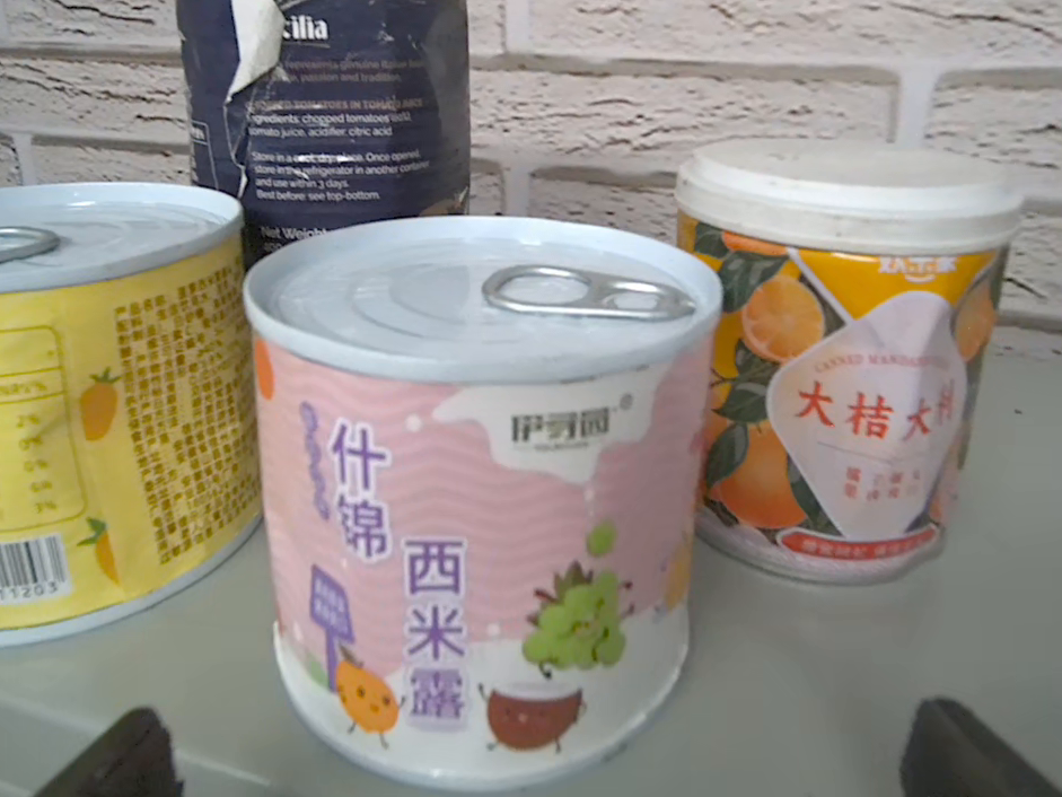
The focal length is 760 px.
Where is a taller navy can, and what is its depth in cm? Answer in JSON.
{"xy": [323, 57], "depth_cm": 17.3}
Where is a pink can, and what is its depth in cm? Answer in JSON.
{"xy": [481, 358], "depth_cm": 9.3}
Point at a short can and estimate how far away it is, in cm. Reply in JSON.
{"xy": [22, 330], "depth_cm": 12.0}
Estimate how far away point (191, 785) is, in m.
0.117
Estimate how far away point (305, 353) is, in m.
0.097
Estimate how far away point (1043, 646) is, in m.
0.138
